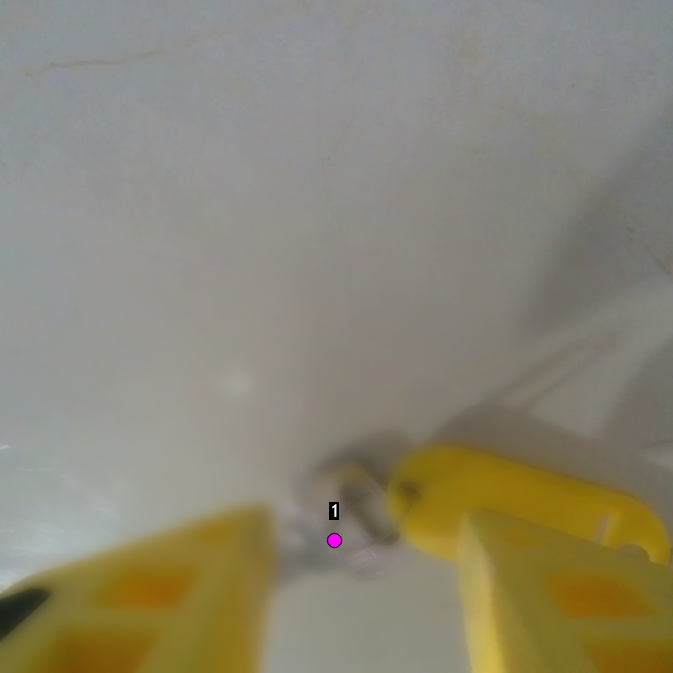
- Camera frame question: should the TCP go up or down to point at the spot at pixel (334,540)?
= down
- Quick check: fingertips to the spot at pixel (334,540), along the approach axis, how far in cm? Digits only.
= 1
